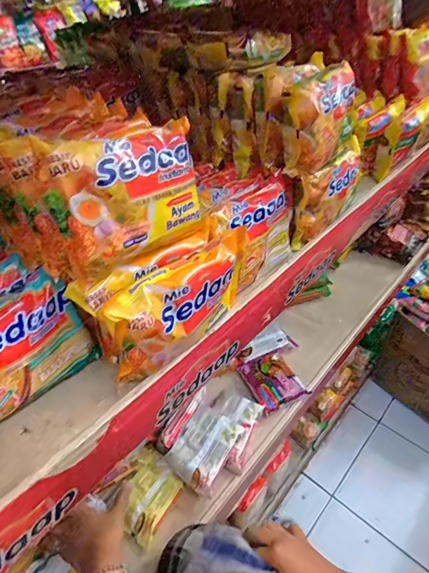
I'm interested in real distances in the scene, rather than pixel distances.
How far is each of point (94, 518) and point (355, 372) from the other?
967 millimetres

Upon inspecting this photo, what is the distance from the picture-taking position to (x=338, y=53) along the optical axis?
674mm

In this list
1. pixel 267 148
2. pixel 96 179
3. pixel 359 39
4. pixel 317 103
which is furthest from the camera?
pixel 359 39

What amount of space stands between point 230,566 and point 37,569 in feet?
1.131

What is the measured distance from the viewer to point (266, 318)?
17.85 inches

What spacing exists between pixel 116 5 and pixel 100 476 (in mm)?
2233

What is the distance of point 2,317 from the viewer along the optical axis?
29.6 centimetres

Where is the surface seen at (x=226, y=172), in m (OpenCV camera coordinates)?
(0.015, -0.142, 0.465)

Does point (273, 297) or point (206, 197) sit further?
point (273, 297)

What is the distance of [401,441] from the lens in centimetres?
121.4

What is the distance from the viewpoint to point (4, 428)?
31.9 cm

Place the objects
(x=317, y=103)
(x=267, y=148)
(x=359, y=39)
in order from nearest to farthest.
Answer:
(x=317, y=103) < (x=267, y=148) < (x=359, y=39)

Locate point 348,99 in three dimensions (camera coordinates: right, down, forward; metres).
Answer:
(0.157, -0.220, 0.438)

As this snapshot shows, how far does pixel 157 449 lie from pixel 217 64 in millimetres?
618

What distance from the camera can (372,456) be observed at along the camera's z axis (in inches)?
47.55

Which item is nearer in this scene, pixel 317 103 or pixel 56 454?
pixel 56 454

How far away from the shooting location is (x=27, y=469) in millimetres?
288

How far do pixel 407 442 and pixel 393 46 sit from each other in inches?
44.45

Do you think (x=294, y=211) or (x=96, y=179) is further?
(x=294, y=211)

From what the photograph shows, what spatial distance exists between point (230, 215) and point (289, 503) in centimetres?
103.5

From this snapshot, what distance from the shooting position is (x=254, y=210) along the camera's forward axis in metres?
0.402

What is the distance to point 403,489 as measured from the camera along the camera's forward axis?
3.757ft

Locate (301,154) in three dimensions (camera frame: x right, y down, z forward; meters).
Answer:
(0.096, -0.145, 0.409)
